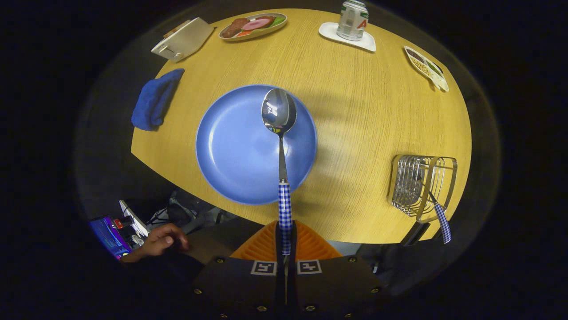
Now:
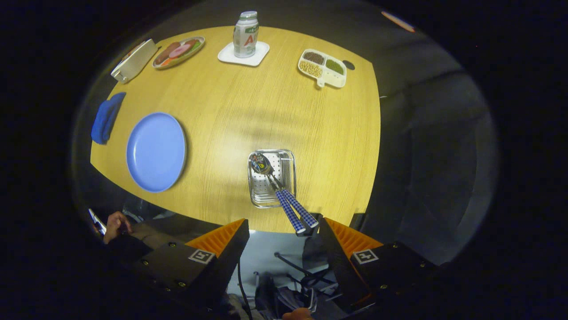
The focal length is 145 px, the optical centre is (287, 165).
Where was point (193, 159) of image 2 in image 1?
[318, 157]
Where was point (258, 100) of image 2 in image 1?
[392, 91]
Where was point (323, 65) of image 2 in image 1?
[426, 65]
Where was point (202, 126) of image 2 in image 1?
[331, 111]
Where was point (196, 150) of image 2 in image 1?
[324, 144]
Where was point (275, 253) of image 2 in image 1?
hidden
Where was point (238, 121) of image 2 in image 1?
[379, 112]
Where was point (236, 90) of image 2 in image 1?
[364, 73]
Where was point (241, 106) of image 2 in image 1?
[377, 93]
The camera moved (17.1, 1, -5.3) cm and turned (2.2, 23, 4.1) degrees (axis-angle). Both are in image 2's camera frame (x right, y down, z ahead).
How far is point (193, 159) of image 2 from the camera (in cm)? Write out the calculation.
In image 1: (318, 157)
Lens distortion: too large to triangulate
Depth ≈ 28.2 cm
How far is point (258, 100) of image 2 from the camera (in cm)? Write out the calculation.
In image 1: (392, 91)
Lens distortion: too large to triangulate
Depth ≈ 31.1 cm
